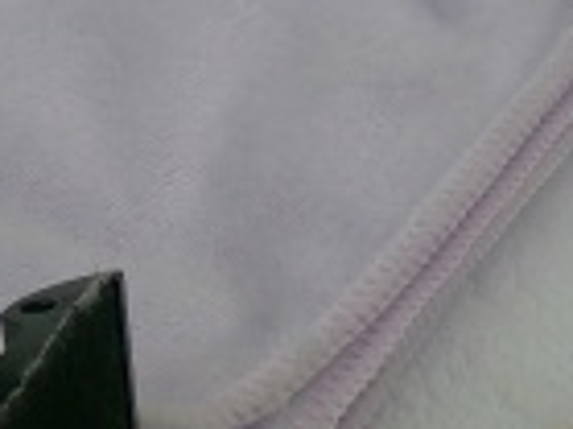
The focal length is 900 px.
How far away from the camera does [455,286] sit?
172mm

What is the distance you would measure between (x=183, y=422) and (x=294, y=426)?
1.6cm

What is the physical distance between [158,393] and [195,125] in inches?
2.18

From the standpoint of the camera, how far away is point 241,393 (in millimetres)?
120

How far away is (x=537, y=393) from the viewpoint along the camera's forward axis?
0.155 m

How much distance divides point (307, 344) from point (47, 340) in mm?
51

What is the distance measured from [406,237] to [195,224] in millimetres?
34

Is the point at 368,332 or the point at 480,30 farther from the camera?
the point at 480,30

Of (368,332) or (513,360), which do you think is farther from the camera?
(513,360)

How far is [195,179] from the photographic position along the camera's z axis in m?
0.153

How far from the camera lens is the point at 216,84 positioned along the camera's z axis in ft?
0.549

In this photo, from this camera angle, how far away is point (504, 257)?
0.177 meters

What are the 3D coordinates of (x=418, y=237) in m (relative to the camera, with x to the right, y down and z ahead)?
(0.021, 0.004, 0.141)

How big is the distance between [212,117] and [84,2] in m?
0.038

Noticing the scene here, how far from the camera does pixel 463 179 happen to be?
0.149 metres

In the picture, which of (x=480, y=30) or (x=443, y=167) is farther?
(x=480, y=30)

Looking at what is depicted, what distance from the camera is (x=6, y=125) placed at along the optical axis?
0.158m

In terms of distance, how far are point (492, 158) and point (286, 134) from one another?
36 mm

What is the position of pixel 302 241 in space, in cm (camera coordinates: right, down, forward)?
(0.3, 0.4, 14.3)

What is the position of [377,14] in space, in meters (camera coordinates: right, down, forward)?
(0.019, -0.040, 0.182)

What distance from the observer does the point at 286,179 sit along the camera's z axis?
0.501 feet
